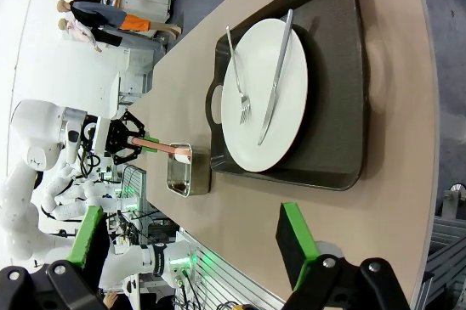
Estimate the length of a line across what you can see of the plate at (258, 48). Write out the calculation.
Physical span ≈ 25.4 cm
Opposite edges: (253, 170), (275, 19)
Span in pixels = sqrt((275 - 253)^2 + (170 - 19)^2) = 153 px
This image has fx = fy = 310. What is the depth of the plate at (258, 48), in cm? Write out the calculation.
Depth = focal length * physical span / span in pixels = 310 * 25.4 / 153 = 51.5 cm
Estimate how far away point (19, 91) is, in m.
4.845
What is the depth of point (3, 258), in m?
4.441
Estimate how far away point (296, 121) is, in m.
0.414
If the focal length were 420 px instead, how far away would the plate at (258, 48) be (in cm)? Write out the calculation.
Depth = focal length * physical span / span in pixels = 420 * 25.4 / 153 = 69.7 cm
